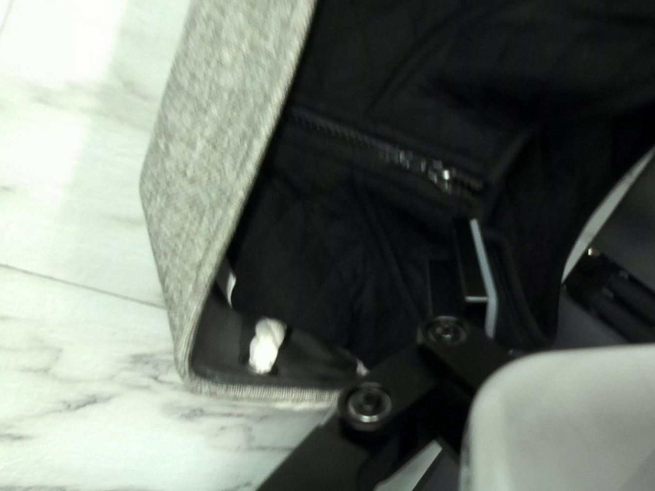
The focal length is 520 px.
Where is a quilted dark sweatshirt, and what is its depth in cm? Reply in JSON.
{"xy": [499, 77], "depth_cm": 20.9}
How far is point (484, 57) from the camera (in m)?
0.21
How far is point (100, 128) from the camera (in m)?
0.30
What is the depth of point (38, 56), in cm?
27.6
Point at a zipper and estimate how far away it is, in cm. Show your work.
Location: (450, 178)
Opposite edges: (295, 106), (478, 193)
Span in pixels = √((478 - 295)² + (193 - 106)²) = 203 px
Physical span ≈ 9.0 cm
Distance = focal length × physical span / span in pixels = 520 × 9.0 / 203 = 23.1 cm
